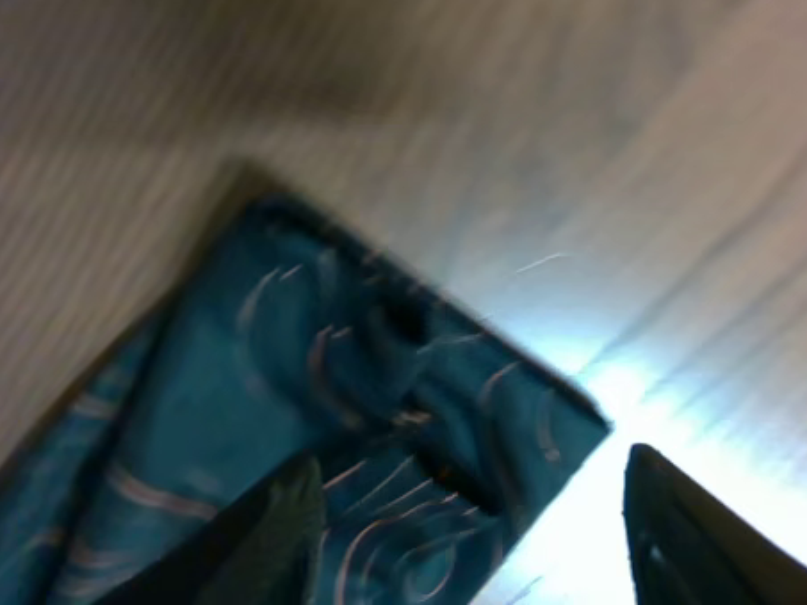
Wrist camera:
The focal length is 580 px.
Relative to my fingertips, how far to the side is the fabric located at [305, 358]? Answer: It's 2.1 inches to the left.
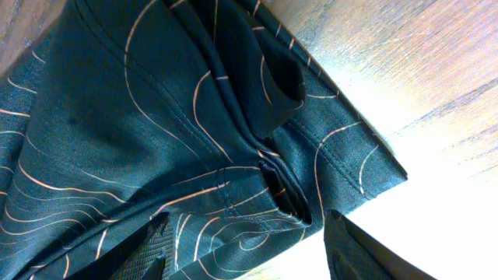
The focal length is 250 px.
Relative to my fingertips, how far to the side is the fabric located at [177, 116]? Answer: It's 1.1 inches to the left.
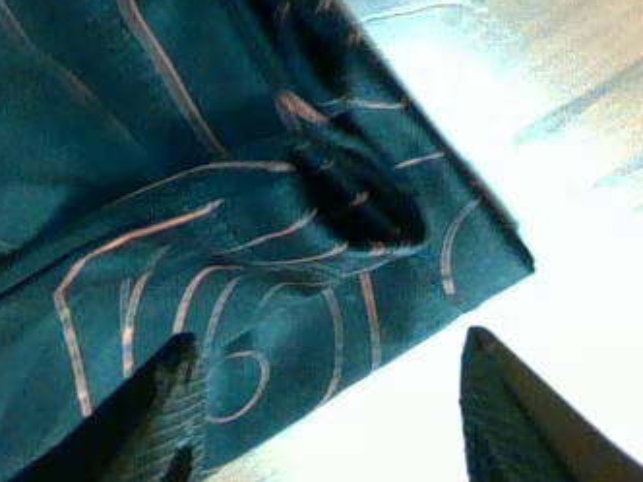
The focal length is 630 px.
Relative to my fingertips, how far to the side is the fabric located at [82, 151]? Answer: It's 1.9 inches to the left.
